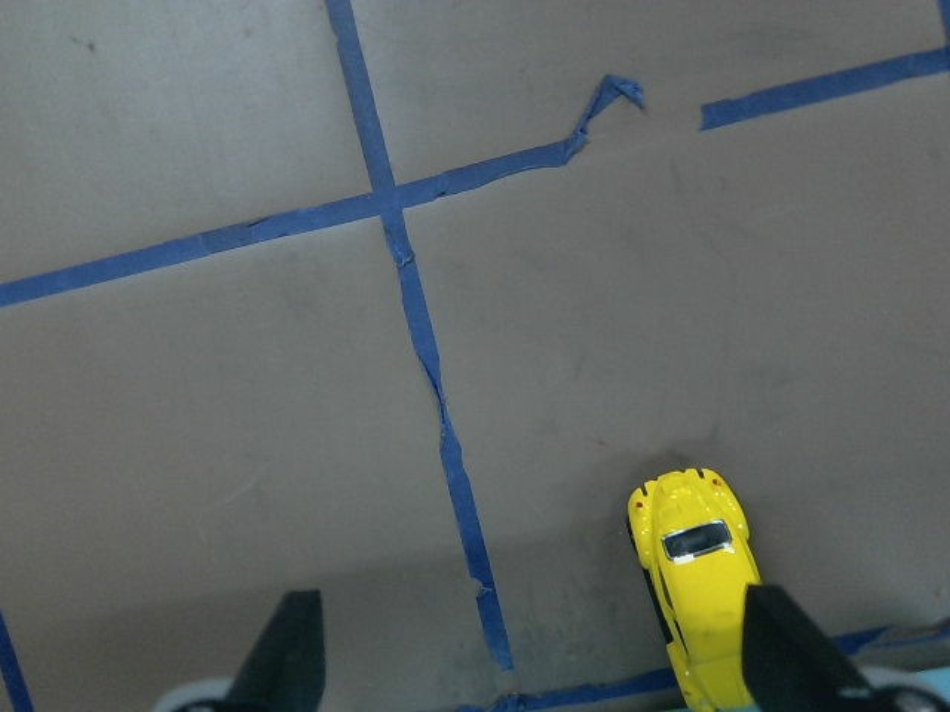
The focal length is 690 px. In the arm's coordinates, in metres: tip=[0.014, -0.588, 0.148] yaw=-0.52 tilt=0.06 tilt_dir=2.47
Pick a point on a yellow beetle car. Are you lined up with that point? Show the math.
Yellow beetle car: at (688, 525)
Going straight down, the gripper lands at: (525, 458)
Error right in the image ≈ 0.065 m
Error up in the image ≈ -0.021 m
Image right, in the arm's axes = (cos(yaw), sin(yaw)) = (cos(-0.52), sin(-0.52)) = (0.868, -0.497)
Image up, in the arm's axes = (-sin(yaw), cos(yaw)) = (0.497, 0.868)
Move = error right × image right + error up × image up = 0.065 × (0.868, -0.497) + (-0.021) × (0.497, 0.868) = (0.046, -0.051) m
Target = tip + move = (0.014, -0.588) + (0.046, -0.051) = (0.060, -0.639) m
Length of the move = √(0.046² + (-0.051)²) = 0.069 m
Lined up (within 0.02 m)? 0.069 ≥ 0.02, so no
